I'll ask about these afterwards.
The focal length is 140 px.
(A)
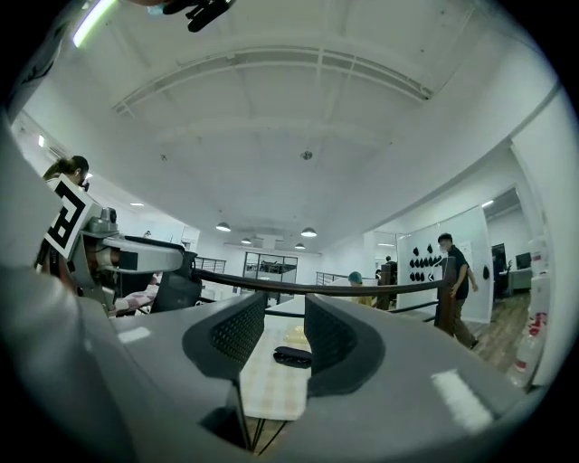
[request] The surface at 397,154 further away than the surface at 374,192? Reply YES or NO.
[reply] NO
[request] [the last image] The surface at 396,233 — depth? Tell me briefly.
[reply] The surface at 396,233 appears at a camera distance of 3.73m.
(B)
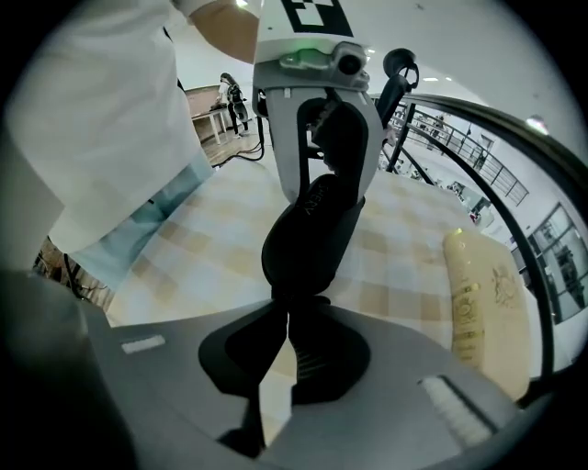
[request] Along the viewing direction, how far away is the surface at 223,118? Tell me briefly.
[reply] The camera is separated from the surface at 223,118 by 2.59m.
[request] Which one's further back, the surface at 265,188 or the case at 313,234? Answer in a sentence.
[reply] Between the surface at 265,188 and the case at 313,234, the one lying at greater depth is the surface at 265,188.
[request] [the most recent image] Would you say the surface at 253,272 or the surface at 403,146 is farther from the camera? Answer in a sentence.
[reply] Measured from the camera, the farther of the surface at 253,272 and the surface at 403,146 is the surface at 403,146.
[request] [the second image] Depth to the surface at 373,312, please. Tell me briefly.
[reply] Measured from the camera, the surface at 373,312 is 0.11m away.
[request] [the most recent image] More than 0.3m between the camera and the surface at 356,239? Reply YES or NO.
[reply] NO
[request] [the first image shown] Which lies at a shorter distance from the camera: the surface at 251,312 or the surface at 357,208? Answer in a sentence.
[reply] Between the surface at 251,312 and the surface at 357,208, the lens is nearest to the surface at 251,312.
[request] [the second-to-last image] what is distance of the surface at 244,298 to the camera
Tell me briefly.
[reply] From the lens, the surface at 244,298 is about 0.09m away.
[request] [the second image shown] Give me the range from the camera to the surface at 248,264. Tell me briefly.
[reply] The surface at 248,264 appears at a camera distance of 0.14m.
